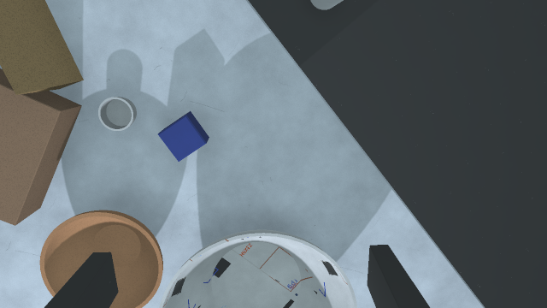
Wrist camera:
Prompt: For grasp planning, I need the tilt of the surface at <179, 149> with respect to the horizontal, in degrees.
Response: 0

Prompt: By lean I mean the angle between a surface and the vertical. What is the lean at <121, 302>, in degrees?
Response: 24

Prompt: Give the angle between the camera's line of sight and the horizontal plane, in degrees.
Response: 76

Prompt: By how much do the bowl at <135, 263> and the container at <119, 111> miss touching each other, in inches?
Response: 3

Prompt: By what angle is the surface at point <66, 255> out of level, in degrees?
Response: 55

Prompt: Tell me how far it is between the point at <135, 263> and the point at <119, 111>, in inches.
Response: 7

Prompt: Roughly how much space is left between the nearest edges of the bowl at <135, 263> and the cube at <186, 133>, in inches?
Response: 3

